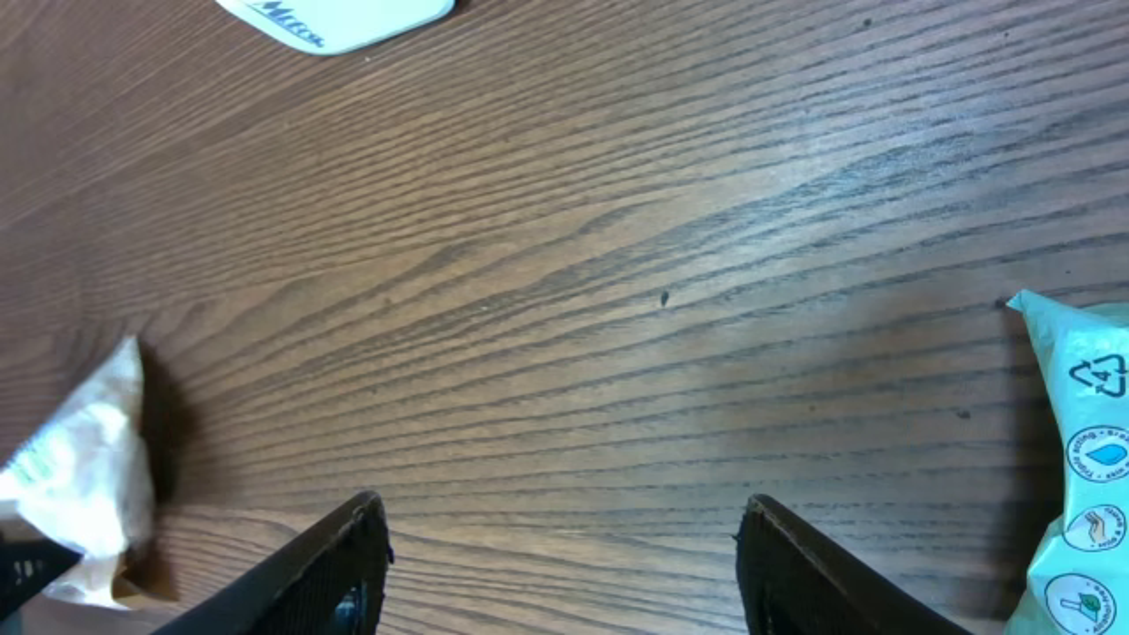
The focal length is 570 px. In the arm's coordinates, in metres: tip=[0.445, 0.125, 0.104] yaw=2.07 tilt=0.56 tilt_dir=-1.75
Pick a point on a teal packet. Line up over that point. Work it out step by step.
Teal packet: pixel (1076, 591)
Going straight down, the gripper lands at: (702, 393)
Gap right in the image ≈ 0.090 m
Gap up in the image ≈ -0.029 m
Image right, in the arm's axes = (cos(yaw), sin(yaw)) = (cos(2.07), sin(2.07)) = (-0.479, 0.878)
Image up, in the arm's axes = (-sin(yaw), cos(yaw)) = (-0.878, -0.479)
Move = gap right · image right + gap up · image up = 0.090 · (-0.479, 0.878) + (-0.029) · (-0.878, -0.479) = (-0.018, 0.093) m
Target = tip + move = (0.445, 0.125) + (-0.018, 0.093) = (0.427, 0.218) m
Length of the move = √((-0.018)² + 0.093²) = 0.095 m
Lined up before the move (within 0.02 m)? 0.095 ≥ 0.02, so no
